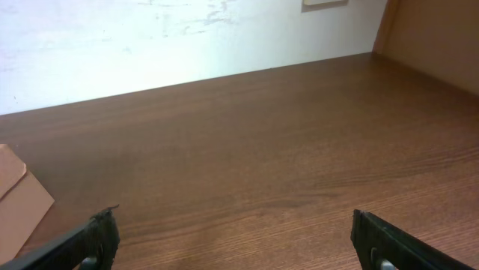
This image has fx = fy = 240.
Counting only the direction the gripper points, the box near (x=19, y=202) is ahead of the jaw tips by 14.2 cm.
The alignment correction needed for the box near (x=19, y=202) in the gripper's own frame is 24.8 cm left and 11.2 cm down.
